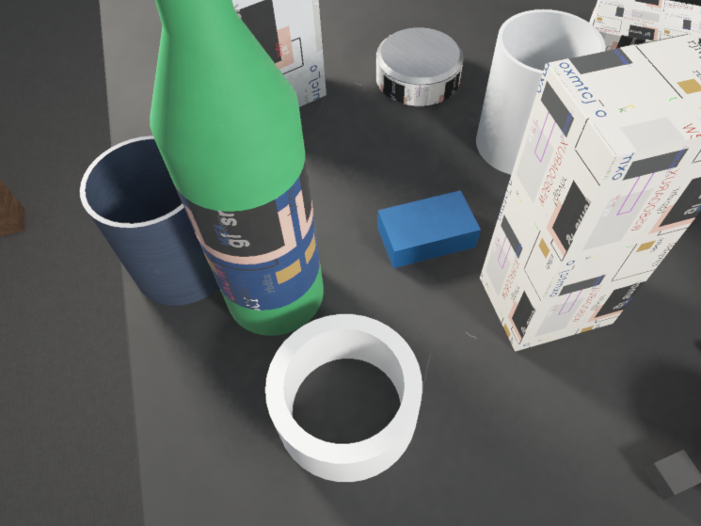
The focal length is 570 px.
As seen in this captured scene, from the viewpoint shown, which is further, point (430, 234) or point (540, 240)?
point (430, 234)

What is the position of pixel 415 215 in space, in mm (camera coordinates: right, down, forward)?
(52, -39, 458)

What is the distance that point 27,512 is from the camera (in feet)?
3.469

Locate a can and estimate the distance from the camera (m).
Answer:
(419, 67), 0.541 m

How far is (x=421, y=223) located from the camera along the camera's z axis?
1.485ft

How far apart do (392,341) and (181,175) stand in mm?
169

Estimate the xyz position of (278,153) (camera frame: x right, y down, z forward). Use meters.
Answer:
(-0.036, -0.055, 0.286)

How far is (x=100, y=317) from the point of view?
50.32 inches

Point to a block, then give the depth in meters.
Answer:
[674, 474], 0.350 meters

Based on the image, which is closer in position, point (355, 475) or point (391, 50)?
point (355, 475)

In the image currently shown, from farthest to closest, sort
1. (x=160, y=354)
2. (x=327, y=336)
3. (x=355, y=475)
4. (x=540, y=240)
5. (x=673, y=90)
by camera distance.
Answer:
(x=160, y=354) → (x=327, y=336) → (x=355, y=475) → (x=540, y=240) → (x=673, y=90)

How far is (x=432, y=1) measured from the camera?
25.92 inches

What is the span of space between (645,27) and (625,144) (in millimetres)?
312

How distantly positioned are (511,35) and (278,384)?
337 millimetres

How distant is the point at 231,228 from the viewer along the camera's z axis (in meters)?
0.316

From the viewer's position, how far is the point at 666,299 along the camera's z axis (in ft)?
1.430

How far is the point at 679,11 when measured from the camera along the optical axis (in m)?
0.499

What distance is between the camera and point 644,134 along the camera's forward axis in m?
0.252

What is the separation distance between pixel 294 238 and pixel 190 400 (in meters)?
0.148

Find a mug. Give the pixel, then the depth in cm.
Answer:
(153, 245), 37.9 cm
